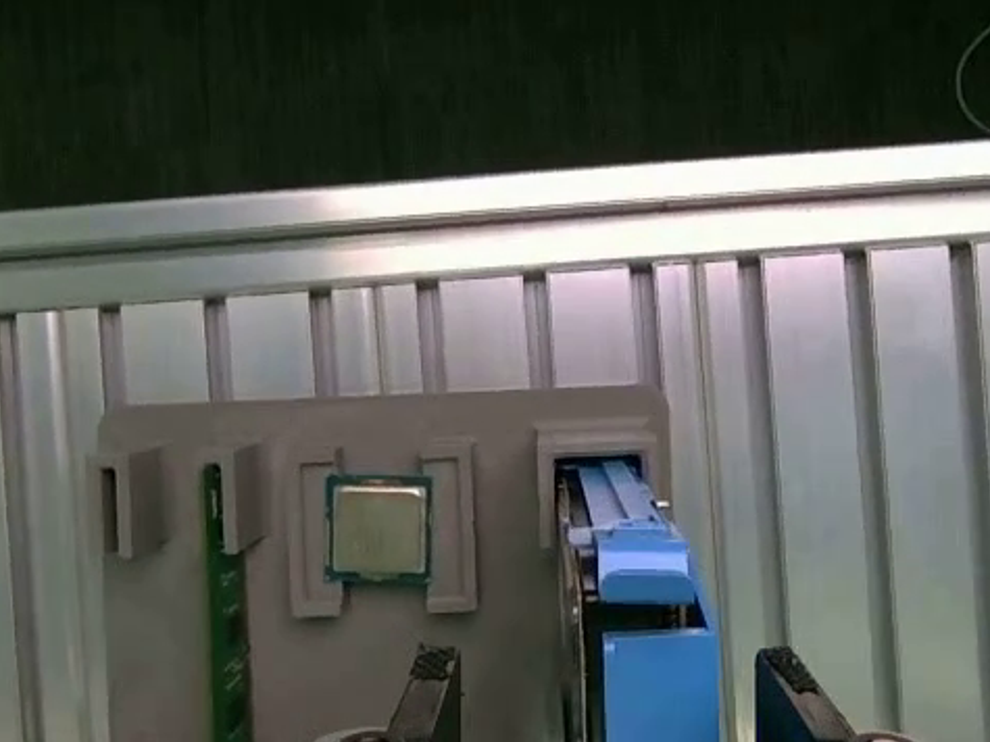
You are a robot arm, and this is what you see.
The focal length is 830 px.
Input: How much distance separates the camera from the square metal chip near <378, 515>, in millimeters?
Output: It's 284 millimeters away.
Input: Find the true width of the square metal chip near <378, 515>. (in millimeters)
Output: Around 35 millimeters, I'd say.
